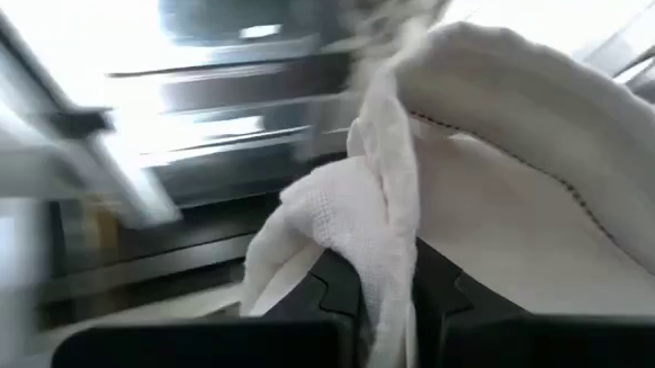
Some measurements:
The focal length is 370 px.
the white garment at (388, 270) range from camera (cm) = 7.4
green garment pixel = No green garment in this image
